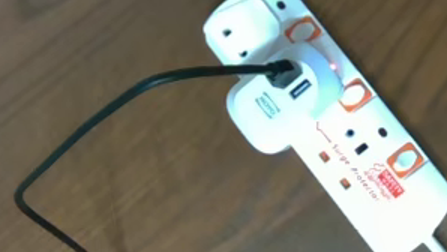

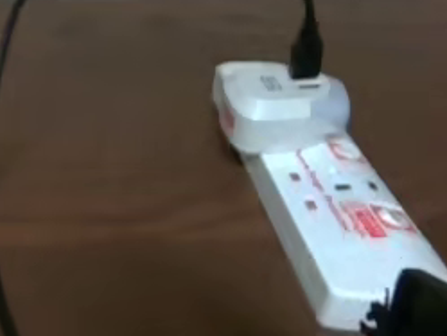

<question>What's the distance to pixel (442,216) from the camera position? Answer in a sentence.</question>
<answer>The distance between the lens and pixel (442,216) is 368 millimetres.</answer>
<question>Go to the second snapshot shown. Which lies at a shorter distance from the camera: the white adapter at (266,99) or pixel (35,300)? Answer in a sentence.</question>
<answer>The nearer to the camera, of the white adapter at (266,99) and pixel (35,300), is pixel (35,300).</answer>
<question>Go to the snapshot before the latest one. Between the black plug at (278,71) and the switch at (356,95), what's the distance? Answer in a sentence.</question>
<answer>As the crow flies, the black plug at (278,71) to the switch at (356,95) is 59 millimetres.</answer>
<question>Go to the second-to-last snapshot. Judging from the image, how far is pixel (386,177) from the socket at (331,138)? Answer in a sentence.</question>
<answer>In the real scene, pixel (386,177) and the socket at (331,138) are separated by 43 millimetres, point to point.</answer>
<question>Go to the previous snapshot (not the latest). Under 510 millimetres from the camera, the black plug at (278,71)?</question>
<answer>Yep</answer>
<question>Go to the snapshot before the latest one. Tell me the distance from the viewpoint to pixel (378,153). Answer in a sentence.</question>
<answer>Along the camera's viewing axis, pixel (378,153) is 304 millimetres out.</answer>
